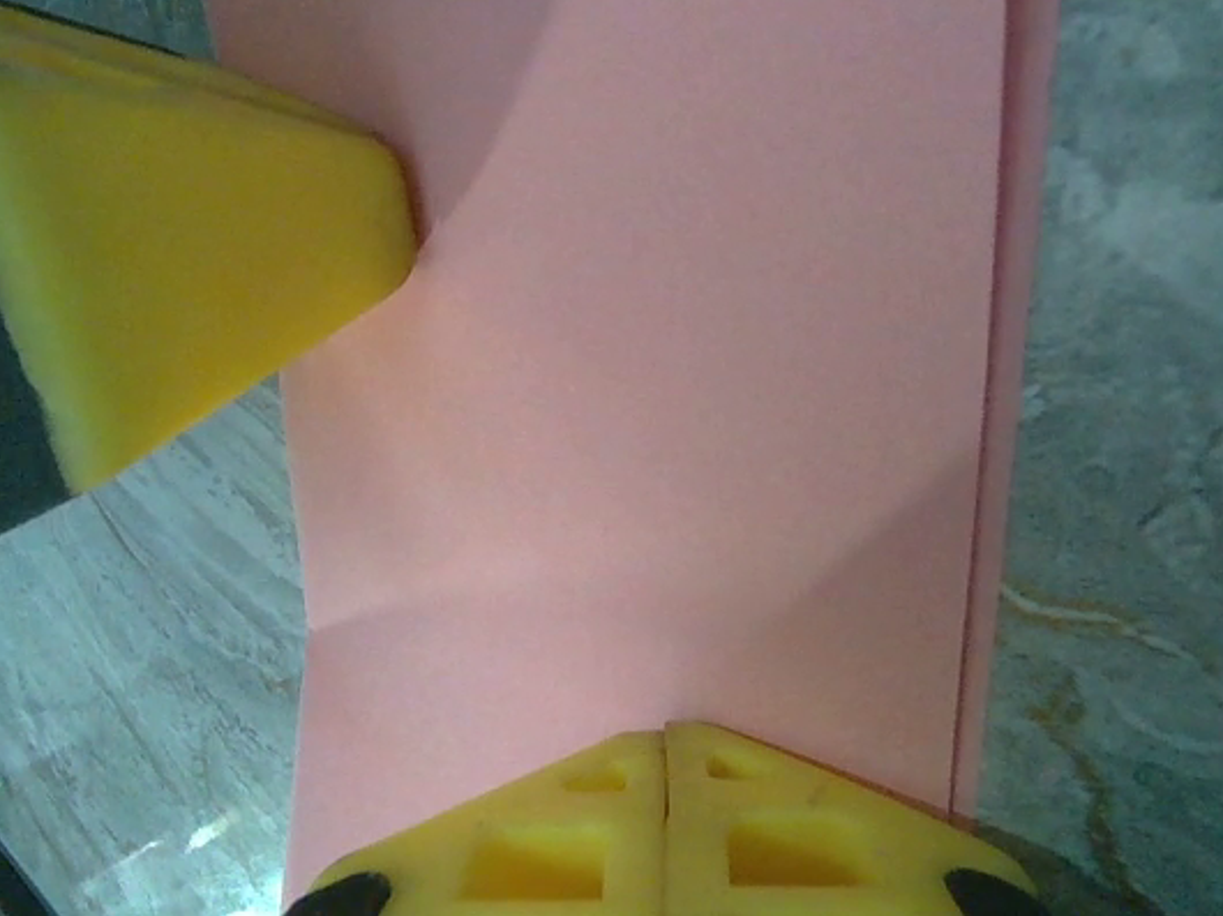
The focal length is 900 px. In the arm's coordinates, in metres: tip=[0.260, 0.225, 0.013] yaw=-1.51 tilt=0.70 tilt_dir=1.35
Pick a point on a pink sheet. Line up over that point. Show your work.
Pink sheet: pixel (638, 471)
Spot straight below the gripper: (678, 765)
Offset right in the image ≈ -0.003 m
Offset up in the image ≈ 0.032 m
Image right, in the arm's axes = (cos(yaw), sin(yaw)) = (cos(-1.51), sin(-1.51)) = (0.061, -0.998)
Image up, in the arm's axes = (-sin(yaw), cos(yaw)) = (0.998, 0.061)
Move = offset right · image right + offset up · image up = -0.003 · (0.061, -0.998) + 0.032 · (0.998, 0.061) = (0.032, 0.005) m
Target = tip + move = (0.260, 0.225) + (0.032, 0.005) = (0.292, 0.230) m
Length of the move = √(0.032² + 0.005²) = 0.032 m
Lined up before moving (within 0.02 m)? 0.032 ≥ 0.02, so no
